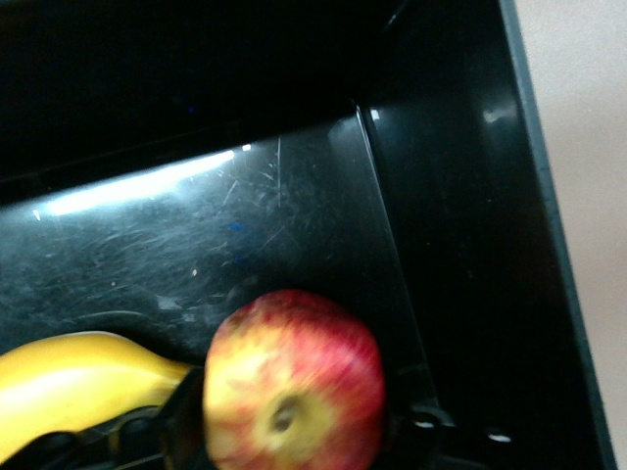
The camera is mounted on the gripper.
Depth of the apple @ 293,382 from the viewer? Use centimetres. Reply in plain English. 11.7 centimetres.
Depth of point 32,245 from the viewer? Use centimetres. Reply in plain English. 16.4 centimetres.
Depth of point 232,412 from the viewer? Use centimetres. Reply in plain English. 11.6 centimetres.
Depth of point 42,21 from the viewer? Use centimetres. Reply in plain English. 7.9 centimetres.
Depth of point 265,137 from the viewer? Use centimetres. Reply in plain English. 17.9 centimetres.
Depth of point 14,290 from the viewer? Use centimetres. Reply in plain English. 16.4 centimetres.
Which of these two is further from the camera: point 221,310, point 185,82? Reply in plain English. Point 221,310 is farther.
